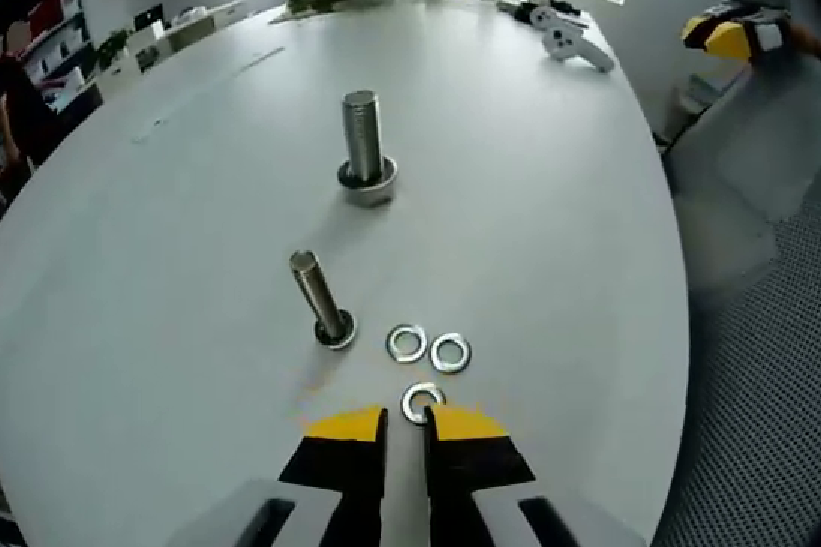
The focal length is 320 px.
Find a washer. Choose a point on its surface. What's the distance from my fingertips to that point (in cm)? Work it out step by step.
Where the fingertips would meet: pixel (393, 389), depth ~ 12.4 cm
Washer: pixel (448, 366), depth ~ 13.8 cm
Ahead = object depth - fingertip depth = 13.8 - 12.4 = 1.4 cm
Right of the fingertips ~ 2.5 cm
Down from the fingertips ~ -0.5 cm
Straight-line distance = sqrt(ahead**2 + right**2 + down**2) = sqrt(1.4**2 + 2.5**2 + (-0.5)**2) = 2.9 cm
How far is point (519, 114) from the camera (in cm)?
26.5
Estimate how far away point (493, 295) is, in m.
0.158
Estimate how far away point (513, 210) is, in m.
0.192
